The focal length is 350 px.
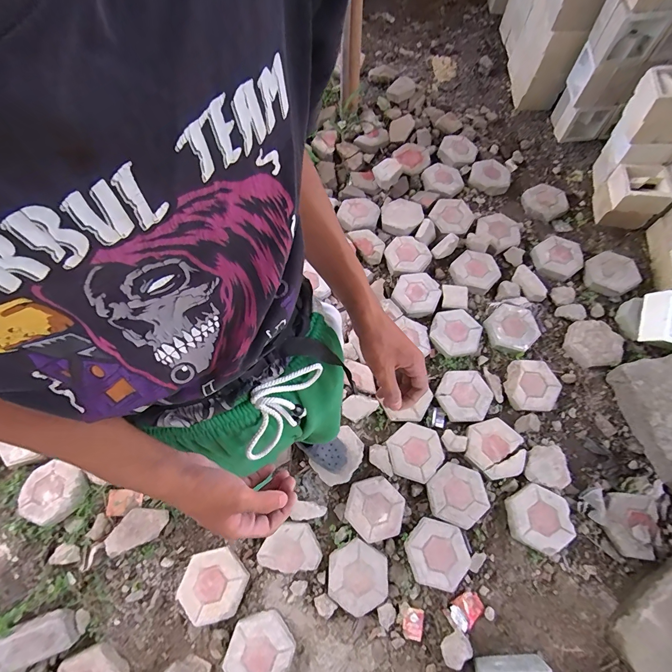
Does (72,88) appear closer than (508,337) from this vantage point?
Yes

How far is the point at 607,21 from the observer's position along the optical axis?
1.363 m

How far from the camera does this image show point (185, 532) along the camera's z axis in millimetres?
1220

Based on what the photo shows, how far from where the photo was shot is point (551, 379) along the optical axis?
1.334 meters

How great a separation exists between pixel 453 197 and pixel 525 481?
50.25 inches

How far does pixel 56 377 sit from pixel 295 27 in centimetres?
28.4

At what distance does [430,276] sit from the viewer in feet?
5.062

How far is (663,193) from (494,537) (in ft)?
5.246

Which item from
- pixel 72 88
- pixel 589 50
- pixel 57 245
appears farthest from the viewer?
pixel 589 50

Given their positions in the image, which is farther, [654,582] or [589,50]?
[589,50]

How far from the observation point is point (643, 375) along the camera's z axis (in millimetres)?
1237

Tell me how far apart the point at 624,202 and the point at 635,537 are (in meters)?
1.418

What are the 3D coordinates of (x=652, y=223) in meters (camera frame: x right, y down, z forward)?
(1.415, -0.503, 1.551)

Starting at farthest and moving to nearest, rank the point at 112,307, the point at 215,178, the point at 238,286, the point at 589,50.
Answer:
the point at 589,50
the point at 238,286
the point at 112,307
the point at 215,178

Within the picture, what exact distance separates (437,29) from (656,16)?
121.8 centimetres

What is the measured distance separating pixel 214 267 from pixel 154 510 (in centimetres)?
127.5

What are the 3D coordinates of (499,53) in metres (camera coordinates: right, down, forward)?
(0.948, -1.639, 2.011)

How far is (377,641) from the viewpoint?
43.39 inches

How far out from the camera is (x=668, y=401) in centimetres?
116.1

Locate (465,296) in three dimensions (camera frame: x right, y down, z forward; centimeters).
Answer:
(55.0, -16.6, 147.6)

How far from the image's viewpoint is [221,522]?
335 millimetres

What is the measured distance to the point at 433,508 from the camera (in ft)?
4.027
